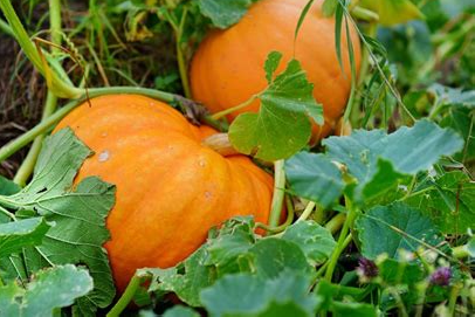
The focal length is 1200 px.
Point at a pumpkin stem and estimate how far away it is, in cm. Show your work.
Position in the image: (220, 144)
Edge pixels: (205, 138), (239, 152)
Apparent size = √((239 − 205)² + (152 − 138)²) = 37 px
Real size ≈ 5.0 cm
Distance = focal length × real size / apparent size = 1200 × 5.0 / 37 = 162.2 cm
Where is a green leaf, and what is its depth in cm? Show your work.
Position in the image: (70, 214)
Edge pixels: (52, 137), (94, 310)
Apparent size = √((94 − 52)² + (310 − 137)²) = 178 px
Real size ≈ 22.2 cm
Distance = focal length × real size / apparent size = 1200 × 22.2 / 178 = 149.7 cm
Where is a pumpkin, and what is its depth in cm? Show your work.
Position in the image: (160, 181)
Edge pixels: (76, 109), (263, 221)
Apparent size = √((263 − 76)² + (221 − 109)²) = 218 px
Real size ≈ 28.1 cm
Distance = focal length × real size / apparent size = 1200 × 28.1 / 218 = 154.7 cm
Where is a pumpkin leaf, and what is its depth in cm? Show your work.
Position in the image: (369, 163)
Edge pixels: (291, 184), (460, 139)
Apparent size = √((460 − 291)² + (184 − 139)²) = 175 px
Real size ≈ 18.4 cm
Distance = focal length × real size / apparent size = 1200 × 18.4 / 175 = 126.2 cm
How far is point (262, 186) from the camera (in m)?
1.62
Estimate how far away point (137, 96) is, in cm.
169.1
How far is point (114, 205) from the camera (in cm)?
150.5
